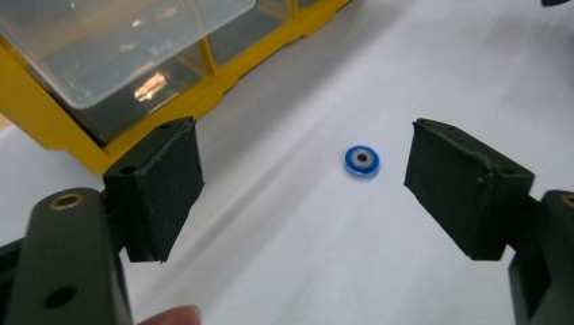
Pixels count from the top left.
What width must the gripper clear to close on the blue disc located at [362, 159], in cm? 3 centimeters
